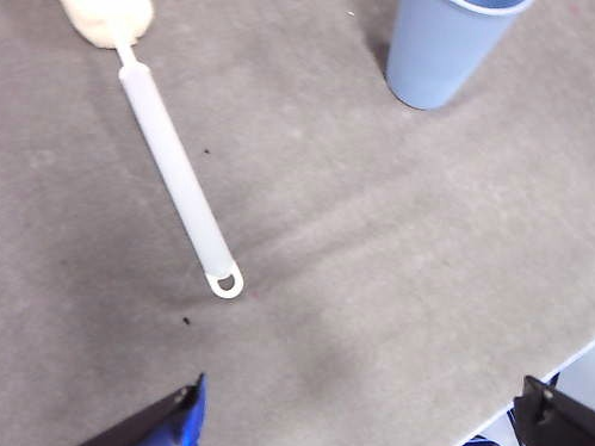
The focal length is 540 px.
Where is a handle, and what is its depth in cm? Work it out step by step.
Position in the image: (135, 76)
Opposite edges: (124, 54), (233, 297)
Span in the image = √((233 - 124)² + (297 - 54)²) = 266 px
True span ≈ 17.8 cm
Distance from the camera = focal length × true span / span in the image = 540 × 17.8 / 266 = 36.1 cm
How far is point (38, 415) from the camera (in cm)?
28.8
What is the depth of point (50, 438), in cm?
28.5
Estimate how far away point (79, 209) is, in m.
0.335
